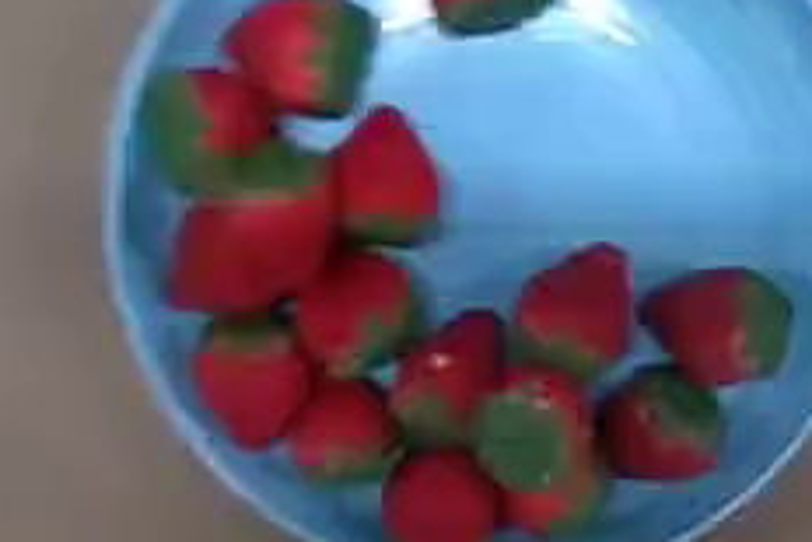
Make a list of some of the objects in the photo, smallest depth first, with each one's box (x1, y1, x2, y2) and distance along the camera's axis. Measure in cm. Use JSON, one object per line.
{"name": "red strawberry", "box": [164, 143, 336, 311], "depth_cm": 31.9}
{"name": "red strawberry", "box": [147, 70, 276, 196], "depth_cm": 32.6}
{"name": "red strawberry", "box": [472, 367, 595, 493], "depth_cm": 33.4}
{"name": "red strawberry", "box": [332, 108, 441, 245], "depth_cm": 33.7}
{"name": "red strawberry", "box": [294, 252, 424, 378], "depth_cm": 34.5}
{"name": "red strawberry", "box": [640, 266, 791, 385], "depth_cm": 34.8}
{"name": "red strawberry", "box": [192, 318, 312, 451], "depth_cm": 35.0}
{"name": "red strawberry", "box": [392, 311, 504, 444], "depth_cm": 35.0}
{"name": "red strawberry", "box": [514, 245, 634, 381], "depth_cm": 35.1}
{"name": "red strawberry", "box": [290, 378, 399, 483], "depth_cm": 35.6}
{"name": "red strawberry", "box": [598, 364, 724, 483], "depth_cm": 35.7}
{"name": "red strawberry", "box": [504, 458, 609, 539], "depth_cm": 36.2}

